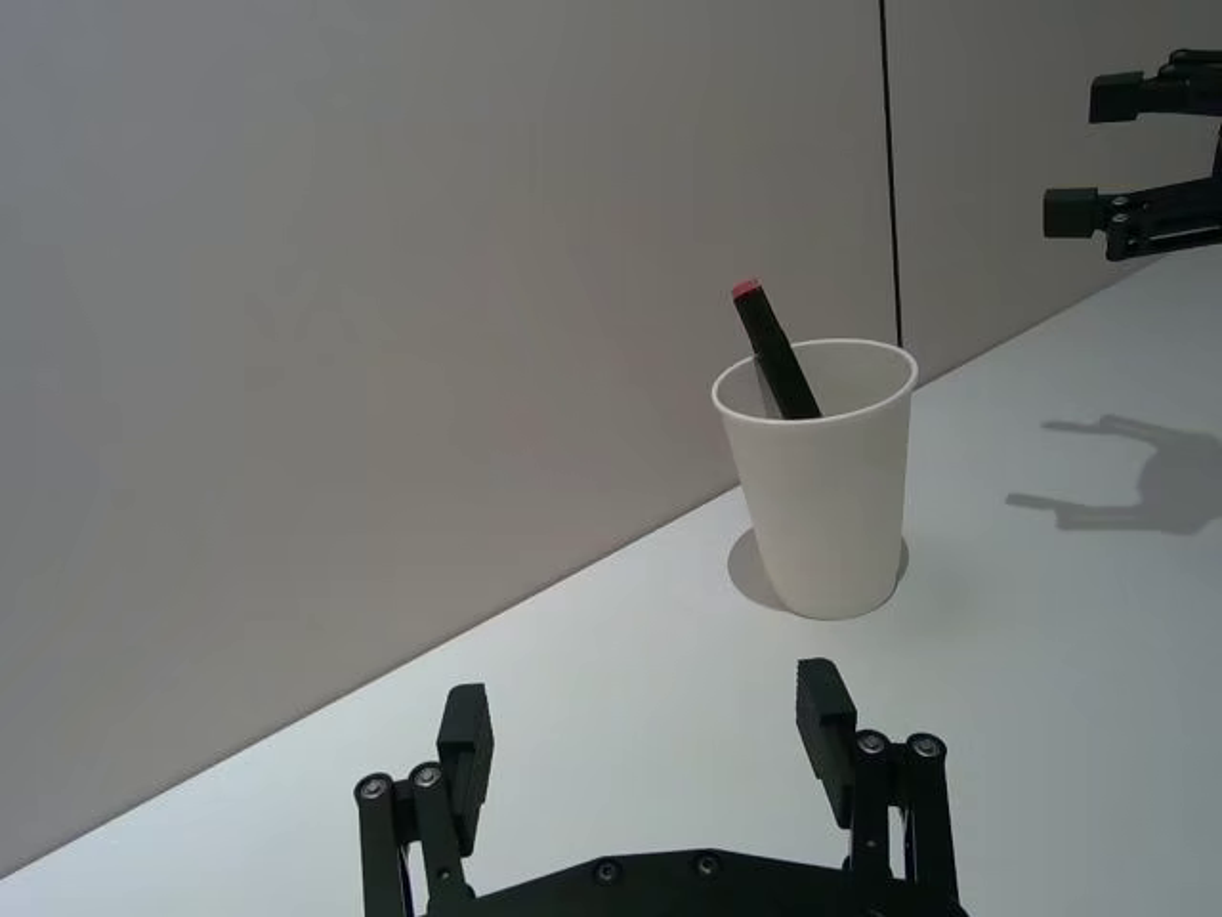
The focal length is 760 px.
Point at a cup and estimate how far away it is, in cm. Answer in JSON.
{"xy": [821, 478], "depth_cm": 29.4}
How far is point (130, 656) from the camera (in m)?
0.32
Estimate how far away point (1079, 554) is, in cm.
35.5
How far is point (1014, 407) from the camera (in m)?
0.49
